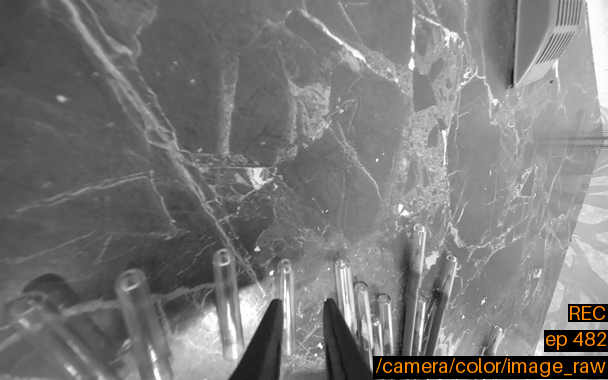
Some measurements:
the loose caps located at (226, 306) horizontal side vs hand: Left
